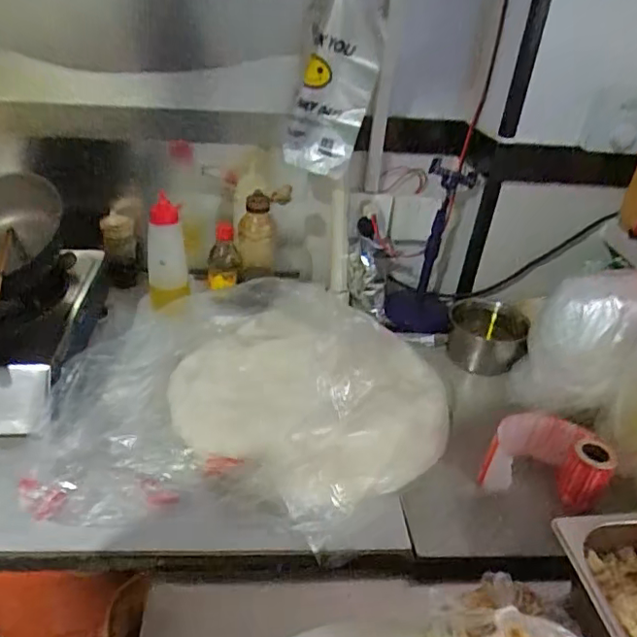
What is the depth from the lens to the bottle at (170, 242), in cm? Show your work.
Edges: (162, 191), (171, 303)
Real size across the view ≈ 19.3 cm
Size in the image = sqrt((171 - 162)^2 + (303 - 191)^2) = 112 px
Focal length ≈ 560 px
Depth = focal length * real size / size in the image = 560 * 19.3 / 112 = 96.5 cm
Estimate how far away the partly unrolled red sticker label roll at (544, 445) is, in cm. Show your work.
Edges: (489, 445), (613, 476)
Real size across the view ≈ 16.4 cm
Size in the image = sqrt((613 - 489)^2 + (476 - 445)^2) = 128 px
Depth = focal length * real size / size in the image = 560 * 16.4 / 128 = 71.8 cm
